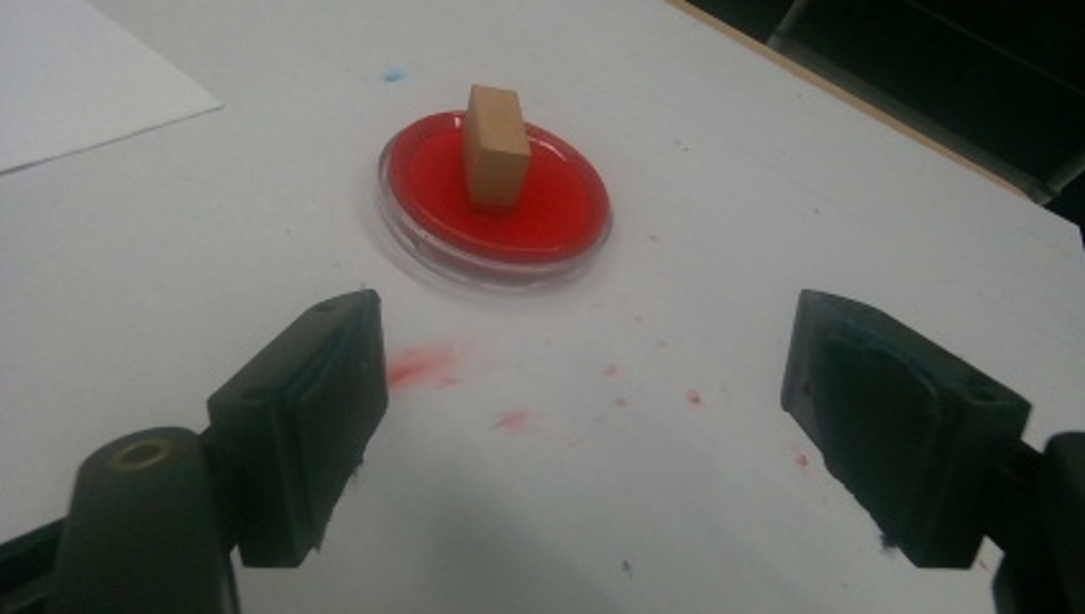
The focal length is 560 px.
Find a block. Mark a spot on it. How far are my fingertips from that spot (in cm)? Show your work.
Where the fingertips would meet: pixel (585, 349), depth: about 11.2 cm
Block: pixel (497, 144), depth: about 15.9 cm
Ahead = object depth - fingertip depth = 15.9 - 11.2 = 4.7 cm
Right of the fingertips: about -2.1 cm
Down from the fingertips: about -5.5 cm
Distance = sqrt(ahead^2 + right^2 + down^2) = sqrt(4.7^2 + (-2.1)^2 + (-5.5)^2) = 7.5 cm
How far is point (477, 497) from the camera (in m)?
0.130
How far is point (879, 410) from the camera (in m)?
0.079
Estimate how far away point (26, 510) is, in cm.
10.4
